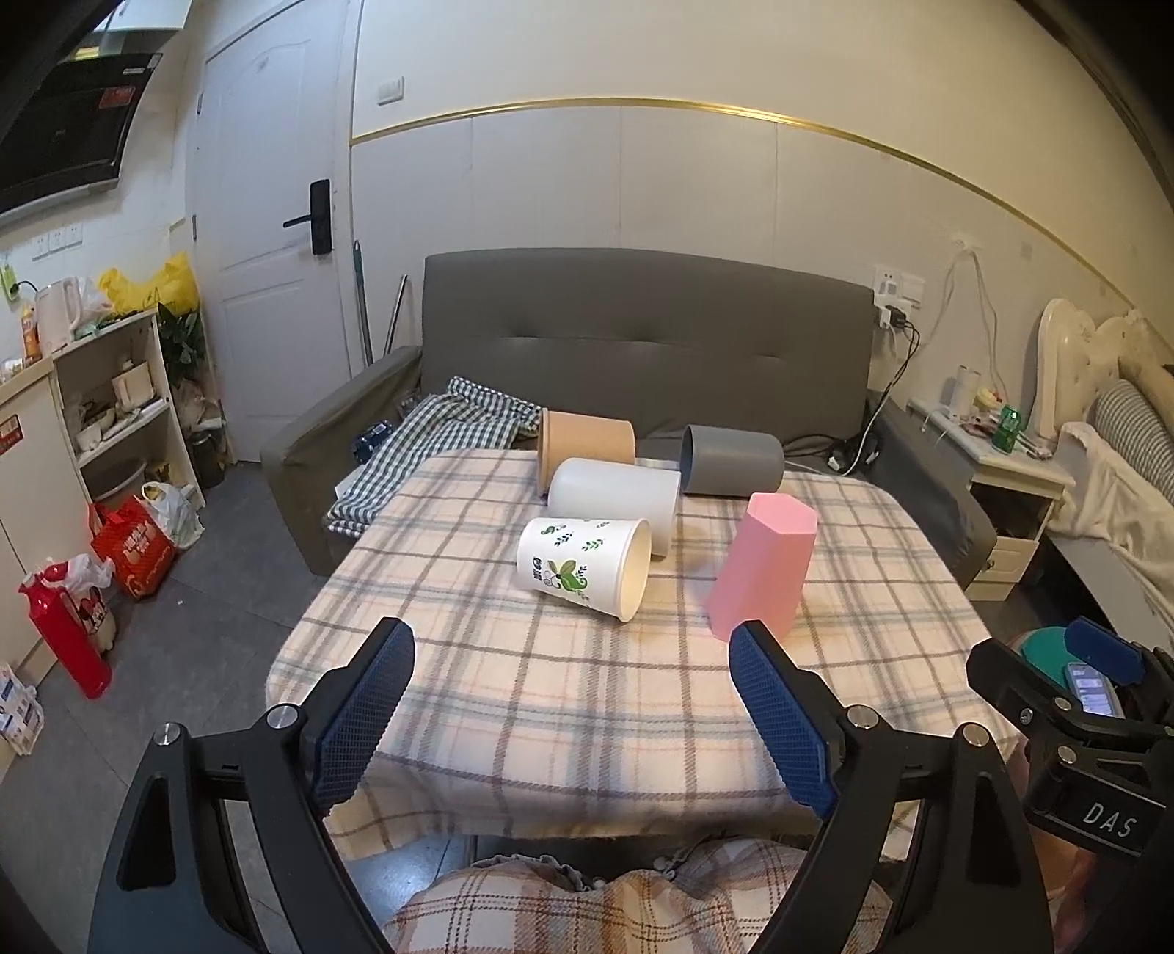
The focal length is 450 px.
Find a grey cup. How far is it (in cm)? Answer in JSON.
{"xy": [732, 460], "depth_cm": 42.5}
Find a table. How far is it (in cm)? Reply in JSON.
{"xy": [588, 705], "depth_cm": 25.2}
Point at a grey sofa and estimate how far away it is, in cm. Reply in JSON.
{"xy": [644, 323], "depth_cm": 99.1}
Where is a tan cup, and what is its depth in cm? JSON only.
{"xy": [585, 439], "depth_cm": 41.2}
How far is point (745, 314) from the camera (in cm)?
93.2
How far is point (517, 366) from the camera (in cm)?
107.7
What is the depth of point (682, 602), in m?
0.329
